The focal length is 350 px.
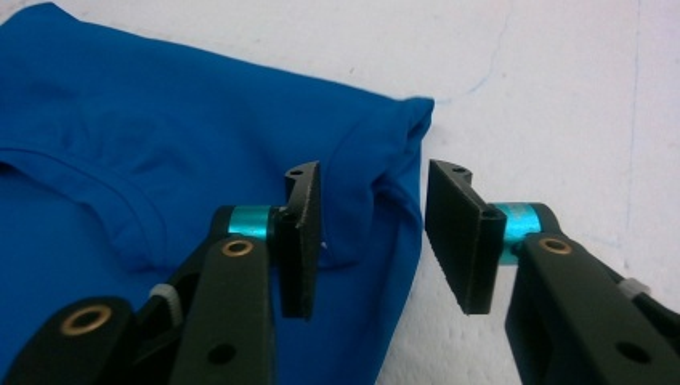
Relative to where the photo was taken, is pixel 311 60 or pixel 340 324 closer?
pixel 340 324

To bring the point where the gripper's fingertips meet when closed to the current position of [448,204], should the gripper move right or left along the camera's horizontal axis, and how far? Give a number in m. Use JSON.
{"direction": "right", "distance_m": 0.021}

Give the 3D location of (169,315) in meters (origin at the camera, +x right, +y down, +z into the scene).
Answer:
(-0.031, 0.023, 0.064)

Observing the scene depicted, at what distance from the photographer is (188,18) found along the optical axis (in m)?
0.267

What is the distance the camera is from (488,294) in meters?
0.083

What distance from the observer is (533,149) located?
0.165 metres

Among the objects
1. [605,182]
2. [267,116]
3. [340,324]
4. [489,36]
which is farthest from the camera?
[489,36]

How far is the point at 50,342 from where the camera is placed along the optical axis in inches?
1.95

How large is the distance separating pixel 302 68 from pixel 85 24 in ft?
0.526

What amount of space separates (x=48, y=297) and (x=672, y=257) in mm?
252

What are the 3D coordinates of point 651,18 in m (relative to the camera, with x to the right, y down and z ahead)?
(0.186, -0.103, 0.207)

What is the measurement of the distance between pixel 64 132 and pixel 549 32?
0.965ft

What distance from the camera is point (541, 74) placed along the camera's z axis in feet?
0.628

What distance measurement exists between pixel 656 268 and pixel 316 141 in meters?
0.147

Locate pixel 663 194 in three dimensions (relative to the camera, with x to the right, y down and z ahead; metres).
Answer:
(0.135, 0.001, 0.145)

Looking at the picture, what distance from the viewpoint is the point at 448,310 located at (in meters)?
0.130

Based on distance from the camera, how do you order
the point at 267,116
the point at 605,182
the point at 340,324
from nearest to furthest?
the point at 340,324, the point at 605,182, the point at 267,116

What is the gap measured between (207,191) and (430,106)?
11.8 cm

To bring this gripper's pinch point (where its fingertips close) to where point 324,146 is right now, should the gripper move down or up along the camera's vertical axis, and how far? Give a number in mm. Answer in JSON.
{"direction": "up", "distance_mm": 29}

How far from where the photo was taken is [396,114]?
0.171m

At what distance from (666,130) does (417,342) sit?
155 mm

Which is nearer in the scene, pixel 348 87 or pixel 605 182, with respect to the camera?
pixel 605 182

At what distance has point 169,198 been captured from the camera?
167mm

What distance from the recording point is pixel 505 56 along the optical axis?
0.203 m

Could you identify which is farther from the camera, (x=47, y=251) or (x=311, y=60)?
(x=311, y=60)

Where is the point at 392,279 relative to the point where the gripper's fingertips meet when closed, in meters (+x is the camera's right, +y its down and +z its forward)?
(0.012, 0.028, 0.023)

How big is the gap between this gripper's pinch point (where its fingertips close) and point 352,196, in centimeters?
3.8
